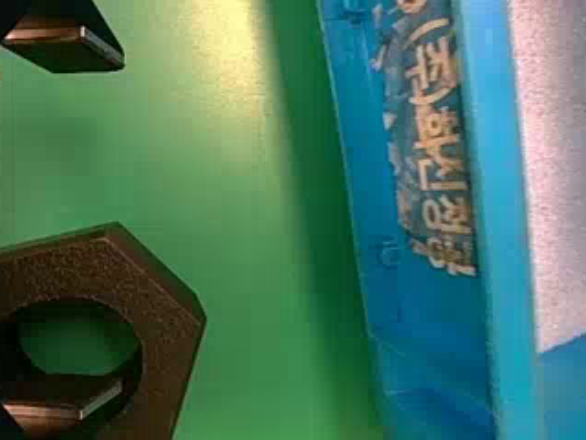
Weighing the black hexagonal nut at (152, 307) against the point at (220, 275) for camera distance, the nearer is the black hexagonal nut at (152, 307).
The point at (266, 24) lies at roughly 20.5 centimetres from the camera.
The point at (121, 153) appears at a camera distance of 18.8 centimetres.
